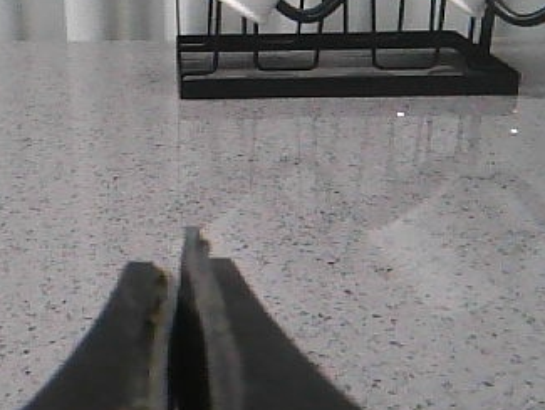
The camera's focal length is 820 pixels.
The surface at (94, 247) and the surface at (146, 160) are 10.3 centimetres apart.
Checking the surface at (349, 279) against the surface at (388, 390), the farther from the camera turns out to be the surface at (349, 279).
From where the picture was taken, the surface at (44, 340) is about 29.1 centimetres away.
Of the surface at (272, 94) and the surface at (146, 160), the lower depth value goes to the surface at (146, 160).
From where the picture was taken, the surface at (94, 247) is about 35.3 centimetres away.
The distance between the lens and the surface at (222, 202) is 40.1 centimetres.
